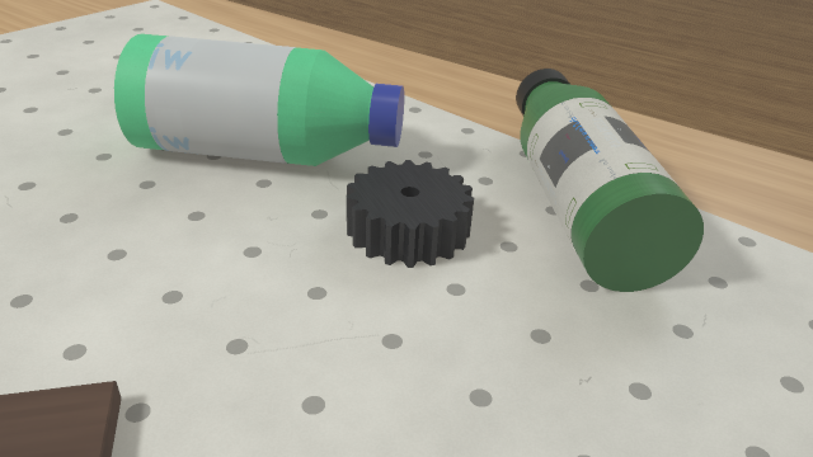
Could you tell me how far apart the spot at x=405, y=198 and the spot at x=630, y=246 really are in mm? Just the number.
93
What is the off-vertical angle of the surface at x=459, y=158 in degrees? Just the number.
90
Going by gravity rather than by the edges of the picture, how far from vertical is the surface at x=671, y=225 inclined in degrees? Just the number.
0
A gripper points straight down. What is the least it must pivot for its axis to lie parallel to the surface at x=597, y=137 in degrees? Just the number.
73
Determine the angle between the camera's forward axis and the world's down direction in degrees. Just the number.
55
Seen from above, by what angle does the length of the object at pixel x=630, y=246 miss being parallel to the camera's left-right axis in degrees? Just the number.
84
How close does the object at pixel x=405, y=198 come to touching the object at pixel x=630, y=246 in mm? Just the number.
33
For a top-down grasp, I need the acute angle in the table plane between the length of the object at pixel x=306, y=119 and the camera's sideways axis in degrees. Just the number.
8
